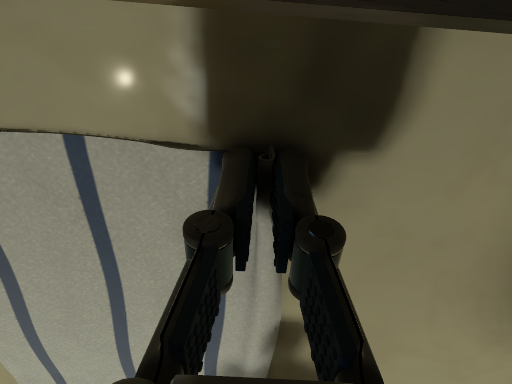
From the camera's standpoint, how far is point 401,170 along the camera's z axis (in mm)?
146

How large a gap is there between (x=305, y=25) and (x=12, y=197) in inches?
5.89

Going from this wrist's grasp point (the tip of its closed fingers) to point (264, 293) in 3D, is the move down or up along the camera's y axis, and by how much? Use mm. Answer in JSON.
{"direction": "down", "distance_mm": 52}

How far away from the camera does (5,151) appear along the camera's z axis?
146 millimetres

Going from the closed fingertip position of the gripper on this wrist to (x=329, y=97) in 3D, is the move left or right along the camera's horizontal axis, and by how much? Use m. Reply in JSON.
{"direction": "right", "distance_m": 0.024}

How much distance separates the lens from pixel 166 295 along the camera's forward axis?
0.657 ft

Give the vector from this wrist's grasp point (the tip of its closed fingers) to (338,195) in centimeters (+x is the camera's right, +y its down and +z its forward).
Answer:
(3.4, 0.0, 1.8)

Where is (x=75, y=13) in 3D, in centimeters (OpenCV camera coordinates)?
(-6.0, -5.9, 11.5)

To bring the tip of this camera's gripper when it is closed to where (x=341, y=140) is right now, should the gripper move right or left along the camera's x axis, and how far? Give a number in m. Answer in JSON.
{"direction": "right", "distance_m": 0.031}

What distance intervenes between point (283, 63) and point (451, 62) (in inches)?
2.27

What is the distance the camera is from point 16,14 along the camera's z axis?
11.6cm

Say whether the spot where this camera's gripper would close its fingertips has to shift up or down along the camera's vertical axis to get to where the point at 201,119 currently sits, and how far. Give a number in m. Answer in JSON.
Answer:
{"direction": "up", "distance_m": 0.029}

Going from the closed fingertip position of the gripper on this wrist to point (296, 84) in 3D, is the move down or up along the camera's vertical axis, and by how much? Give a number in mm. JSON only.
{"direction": "up", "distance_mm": 40}

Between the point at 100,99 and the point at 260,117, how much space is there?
6.1cm

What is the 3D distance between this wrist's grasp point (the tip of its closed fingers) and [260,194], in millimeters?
8

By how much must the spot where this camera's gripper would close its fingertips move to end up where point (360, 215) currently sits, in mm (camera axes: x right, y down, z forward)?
(45, 10, 24)

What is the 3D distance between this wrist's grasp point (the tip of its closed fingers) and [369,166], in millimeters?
47

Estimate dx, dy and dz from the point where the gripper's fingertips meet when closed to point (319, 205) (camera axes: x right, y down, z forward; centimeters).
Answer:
(2.6, 0.5, 2.2)

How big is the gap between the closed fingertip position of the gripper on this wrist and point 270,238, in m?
0.029

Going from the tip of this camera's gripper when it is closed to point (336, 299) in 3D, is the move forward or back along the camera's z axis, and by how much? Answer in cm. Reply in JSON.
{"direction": "back", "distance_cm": 5.3}
